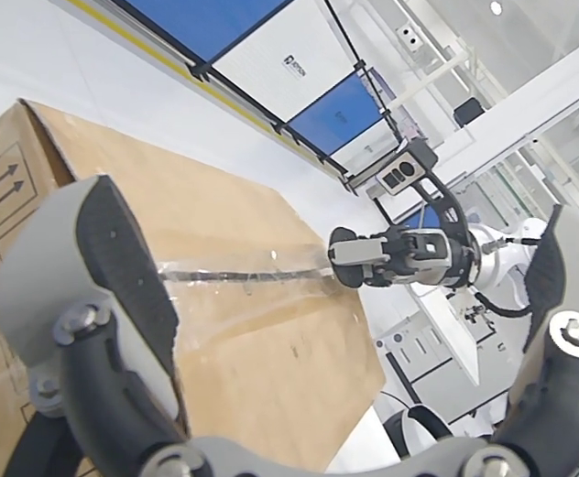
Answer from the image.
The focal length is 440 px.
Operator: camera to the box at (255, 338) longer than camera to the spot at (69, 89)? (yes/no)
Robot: no
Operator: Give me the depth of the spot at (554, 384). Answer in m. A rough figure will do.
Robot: about 0.07 metres
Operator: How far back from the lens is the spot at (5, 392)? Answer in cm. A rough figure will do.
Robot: about 22 centimetres
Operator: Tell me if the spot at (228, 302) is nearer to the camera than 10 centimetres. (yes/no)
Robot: no
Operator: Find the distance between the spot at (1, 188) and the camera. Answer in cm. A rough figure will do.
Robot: about 22 centimetres
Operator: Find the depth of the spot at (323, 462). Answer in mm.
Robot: about 274 millimetres
